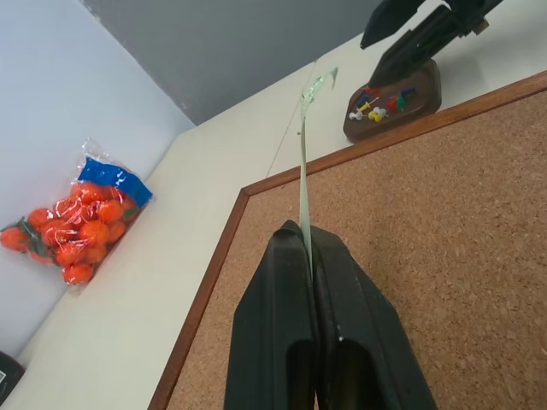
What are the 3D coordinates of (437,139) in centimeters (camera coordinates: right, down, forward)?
(11.6, -5.1, 24.2)

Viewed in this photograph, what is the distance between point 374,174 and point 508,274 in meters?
0.122

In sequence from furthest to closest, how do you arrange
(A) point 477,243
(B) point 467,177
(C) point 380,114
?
(C) point 380,114 > (B) point 467,177 > (A) point 477,243

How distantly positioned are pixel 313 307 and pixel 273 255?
1.7cm

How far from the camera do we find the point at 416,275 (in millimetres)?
181

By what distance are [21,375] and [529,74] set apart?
0.622m

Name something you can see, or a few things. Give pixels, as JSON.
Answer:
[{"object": "note", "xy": [302, 162]}]

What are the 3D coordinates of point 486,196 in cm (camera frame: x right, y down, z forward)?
(11.7, -0.8, 18.7)

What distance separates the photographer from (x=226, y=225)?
342 millimetres

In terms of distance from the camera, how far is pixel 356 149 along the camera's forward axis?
291 millimetres

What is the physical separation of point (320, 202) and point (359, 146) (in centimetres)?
6.2

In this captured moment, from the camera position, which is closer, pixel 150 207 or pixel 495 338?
pixel 495 338

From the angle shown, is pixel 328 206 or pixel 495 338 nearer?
pixel 495 338

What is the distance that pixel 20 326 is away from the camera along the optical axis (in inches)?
20.02

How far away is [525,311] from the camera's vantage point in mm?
141

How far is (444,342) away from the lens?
0.151 meters

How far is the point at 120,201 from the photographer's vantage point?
560 millimetres

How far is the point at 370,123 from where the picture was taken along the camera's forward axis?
12.18 inches
